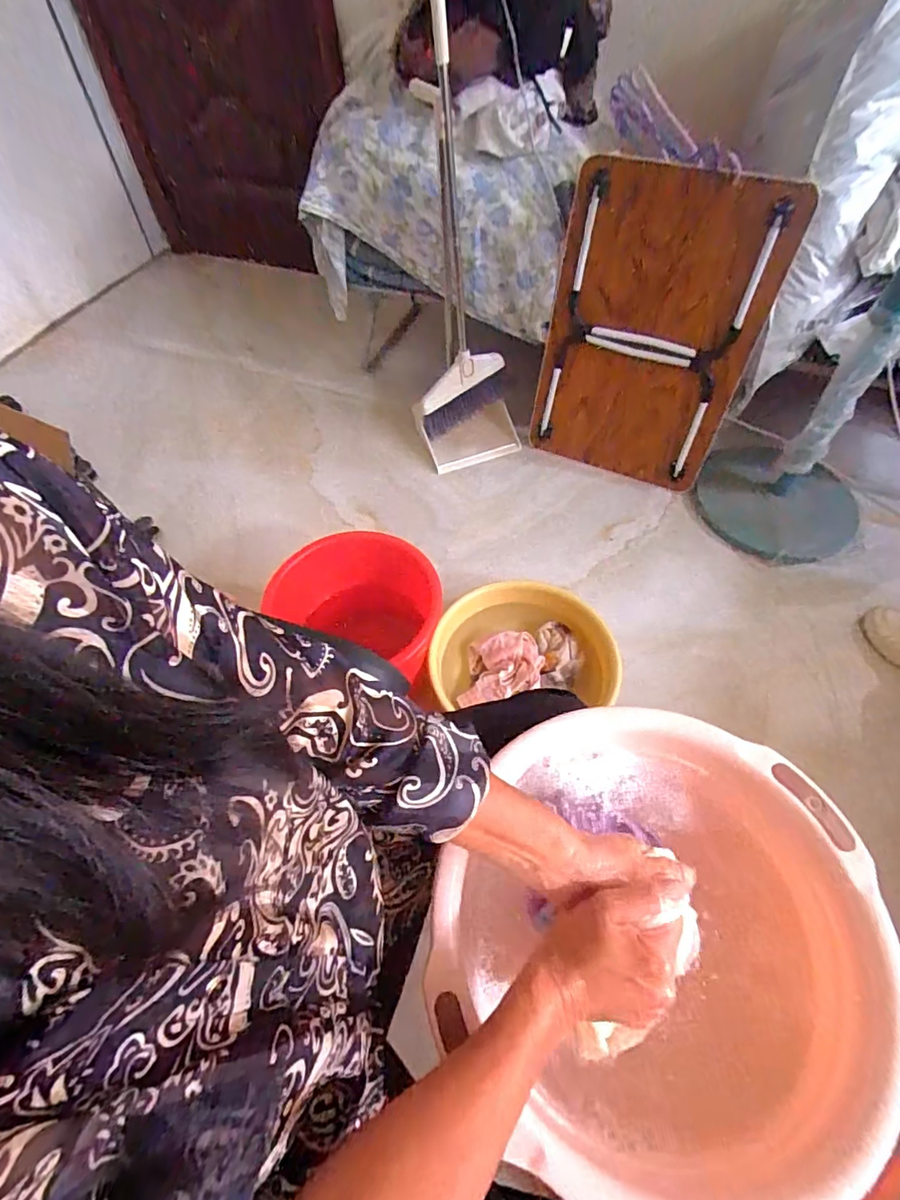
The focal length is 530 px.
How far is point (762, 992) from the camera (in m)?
0.42
